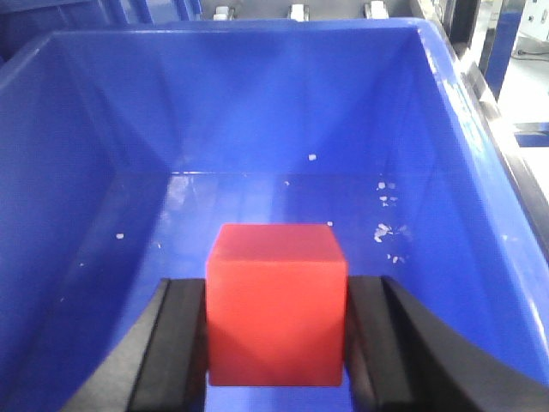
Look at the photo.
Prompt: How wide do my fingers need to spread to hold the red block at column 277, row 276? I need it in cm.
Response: 3.5

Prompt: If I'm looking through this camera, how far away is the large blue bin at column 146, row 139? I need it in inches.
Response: 18.7

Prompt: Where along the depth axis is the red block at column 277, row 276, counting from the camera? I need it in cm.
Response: 10.5

